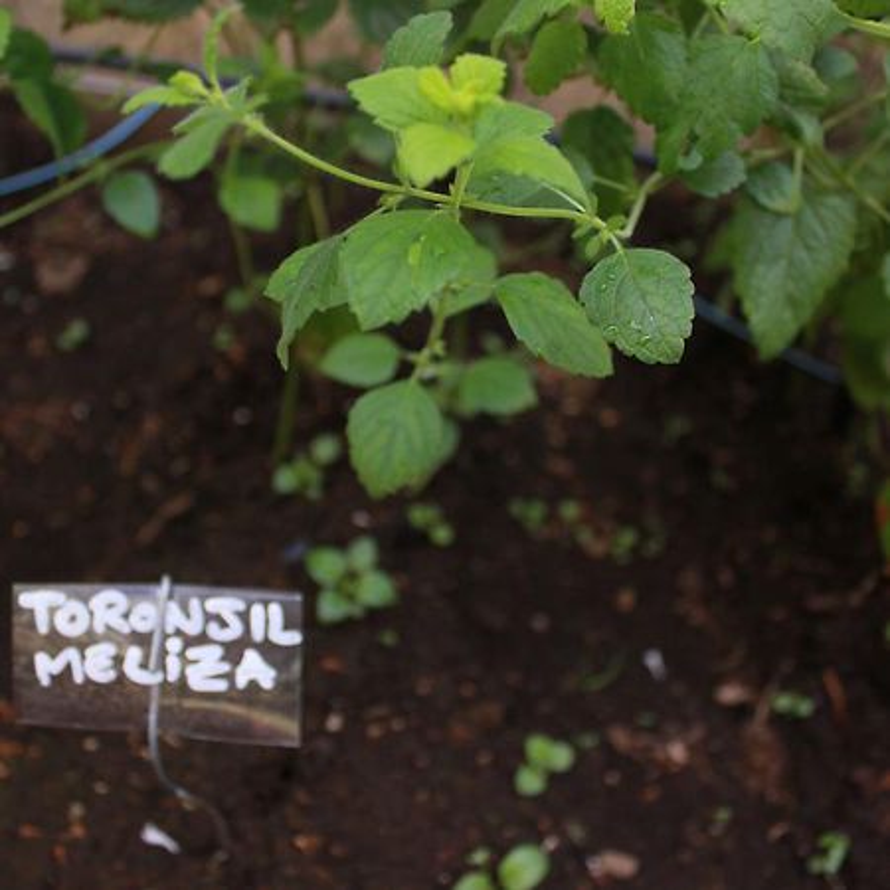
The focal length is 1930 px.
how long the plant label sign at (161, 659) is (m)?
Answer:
Around 0.091m.
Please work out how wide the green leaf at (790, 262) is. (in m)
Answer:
Around 0.039m.
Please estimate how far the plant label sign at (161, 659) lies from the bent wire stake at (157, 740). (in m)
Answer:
Around 0.055m.
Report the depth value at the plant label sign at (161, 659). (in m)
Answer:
Around 0.606m.
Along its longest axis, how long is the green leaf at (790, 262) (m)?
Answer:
Around 0.055m.
